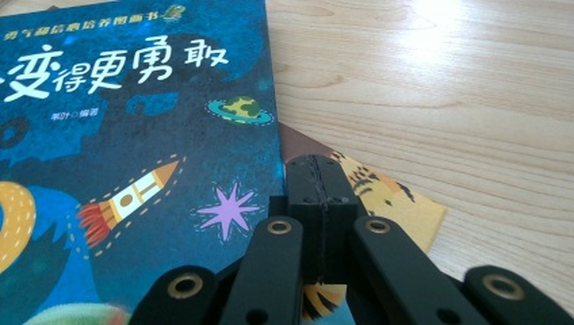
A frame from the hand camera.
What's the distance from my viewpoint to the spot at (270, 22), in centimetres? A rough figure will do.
20 centimetres.
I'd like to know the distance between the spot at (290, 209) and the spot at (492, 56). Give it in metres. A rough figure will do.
0.17 metres.
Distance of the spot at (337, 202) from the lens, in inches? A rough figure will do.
3 inches.
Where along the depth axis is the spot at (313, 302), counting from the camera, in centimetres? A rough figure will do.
9 centimetres.
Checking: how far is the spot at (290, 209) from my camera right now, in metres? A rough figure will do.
0.08 metres.
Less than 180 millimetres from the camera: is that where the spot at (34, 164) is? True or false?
True.
